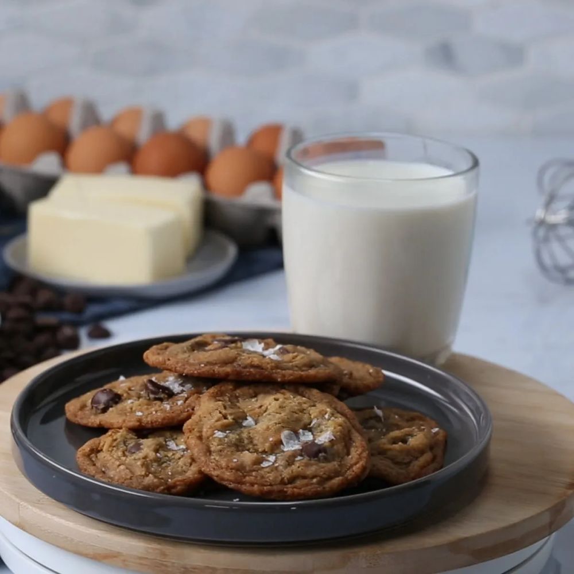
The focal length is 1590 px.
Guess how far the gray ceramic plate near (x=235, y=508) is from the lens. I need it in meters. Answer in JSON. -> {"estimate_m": 0.57}
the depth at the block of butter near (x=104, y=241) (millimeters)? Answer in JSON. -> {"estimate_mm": 949}
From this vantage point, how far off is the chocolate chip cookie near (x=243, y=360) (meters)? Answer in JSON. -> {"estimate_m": 0.63}
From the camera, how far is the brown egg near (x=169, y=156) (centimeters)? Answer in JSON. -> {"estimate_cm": 105}
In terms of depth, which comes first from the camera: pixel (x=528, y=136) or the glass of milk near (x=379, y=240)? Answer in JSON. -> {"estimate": "glass of milk near (x=379, y=240)"}
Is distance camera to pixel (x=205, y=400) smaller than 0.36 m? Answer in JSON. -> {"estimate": false}
